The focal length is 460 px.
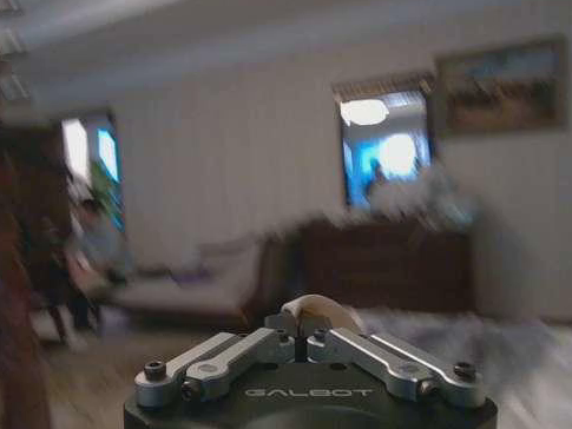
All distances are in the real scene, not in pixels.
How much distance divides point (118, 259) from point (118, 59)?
1.842 m

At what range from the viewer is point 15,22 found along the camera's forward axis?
11.343 ft

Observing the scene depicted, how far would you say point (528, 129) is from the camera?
3.036m

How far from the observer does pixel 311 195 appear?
3.686m

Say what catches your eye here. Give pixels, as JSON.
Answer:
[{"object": "cream clothes", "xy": [311, 308]}]

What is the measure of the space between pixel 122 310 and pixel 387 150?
2.428m

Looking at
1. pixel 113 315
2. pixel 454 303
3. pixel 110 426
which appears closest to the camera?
pixel 110 426

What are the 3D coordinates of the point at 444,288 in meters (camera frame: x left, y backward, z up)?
(-0.978, -2.896, -0.458)

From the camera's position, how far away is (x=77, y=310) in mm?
3414

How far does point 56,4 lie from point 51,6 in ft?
0.205

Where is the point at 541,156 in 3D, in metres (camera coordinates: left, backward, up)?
(-1.647, -3.020, 0.376)

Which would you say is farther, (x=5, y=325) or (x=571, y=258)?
(x=571, y=258)

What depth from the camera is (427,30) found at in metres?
3.242

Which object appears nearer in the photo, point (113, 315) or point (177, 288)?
point (177, 288)

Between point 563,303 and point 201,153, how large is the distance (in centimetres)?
297.3

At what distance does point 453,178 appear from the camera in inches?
127.96

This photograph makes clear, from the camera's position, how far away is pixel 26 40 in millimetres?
3520

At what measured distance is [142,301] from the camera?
3596 millimetres
